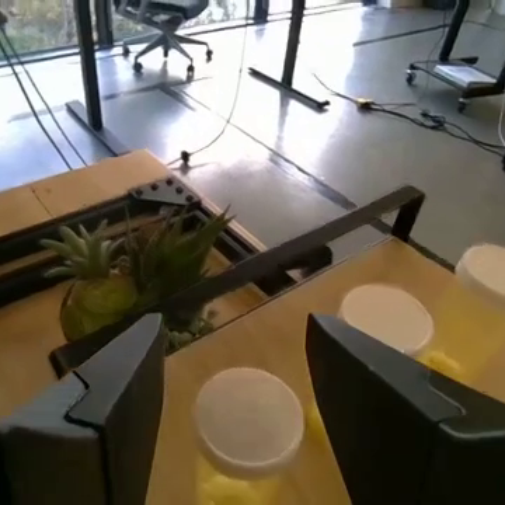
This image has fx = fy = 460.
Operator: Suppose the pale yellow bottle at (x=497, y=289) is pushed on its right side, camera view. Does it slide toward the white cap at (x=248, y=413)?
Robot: Yes
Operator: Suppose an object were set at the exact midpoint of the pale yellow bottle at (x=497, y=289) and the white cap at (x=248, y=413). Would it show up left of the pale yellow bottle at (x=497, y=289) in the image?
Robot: Yes
